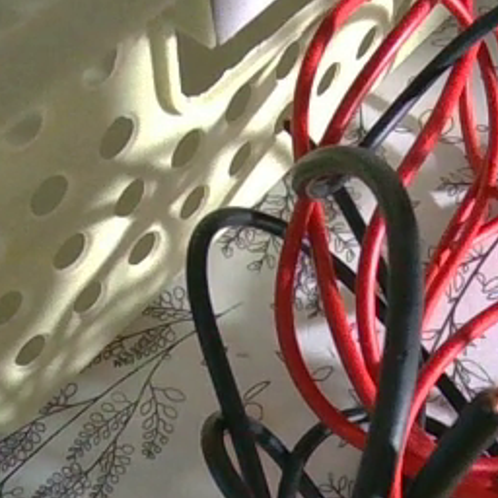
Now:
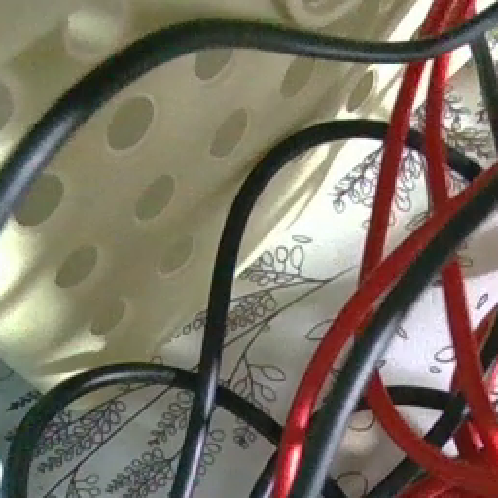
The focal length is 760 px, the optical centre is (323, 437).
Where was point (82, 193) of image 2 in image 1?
[10, 250]
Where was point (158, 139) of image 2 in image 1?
[71, 205]
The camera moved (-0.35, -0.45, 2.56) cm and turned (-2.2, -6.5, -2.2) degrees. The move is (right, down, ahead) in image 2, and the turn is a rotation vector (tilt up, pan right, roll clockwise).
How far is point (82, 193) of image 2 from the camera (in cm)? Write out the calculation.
Match in image 1: (10, 250)
Lens distortion: small
With the camera's turn undone = (10, 250) rotated by (2.2, 6.5, 2.2) degrees = (112, 217)
Parallax in x = 112 - 82 = 30 px
Pixels from centre = 112 - 323 = -211 px
Depth = (focal length · move right - pixels from centre · move ahead) / parallax = (760 · (-0.35) - (-211) · 2.56) / 30 = (-266 - (-540.16)) / 30 = 274.16 / 30 = 9.1 cm
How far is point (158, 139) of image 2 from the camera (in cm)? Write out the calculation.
Match in image 1: (71, 205)
Lens distortion: small
With the camera's turn undone = (71, 205) rotated by (2.2, 6.5, 2.2) degrees = (170, 172)
Parallax in y = 172 - 139 = 33 px
Pixels from centre = 172 - 437 = -265 px
Depth = (focal length · move down - pixels from centre · move ahead) / parallax = (760 · (-0.45) - (-265) · 2.56) / 33 = (-342 - (-678.4)) / 33 = 336.4 / 33 = 10.2 cm
